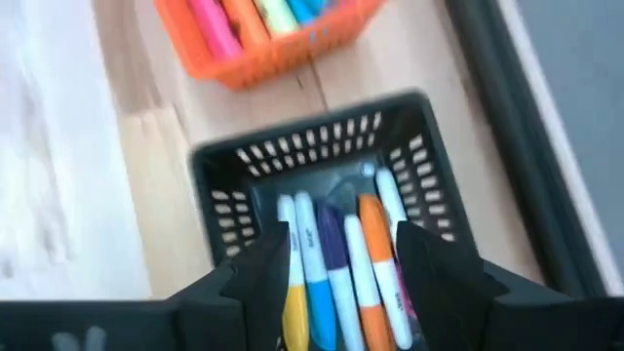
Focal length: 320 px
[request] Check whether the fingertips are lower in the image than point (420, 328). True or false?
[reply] false
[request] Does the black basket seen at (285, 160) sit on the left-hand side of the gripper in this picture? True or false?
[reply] true
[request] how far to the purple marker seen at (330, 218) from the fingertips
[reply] 72mm
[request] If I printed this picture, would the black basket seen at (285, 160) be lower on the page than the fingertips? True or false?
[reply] false
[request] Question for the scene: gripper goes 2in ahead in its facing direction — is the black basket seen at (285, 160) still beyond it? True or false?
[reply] true
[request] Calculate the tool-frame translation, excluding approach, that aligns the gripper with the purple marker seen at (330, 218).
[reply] left: 1mm, then down: 30mm
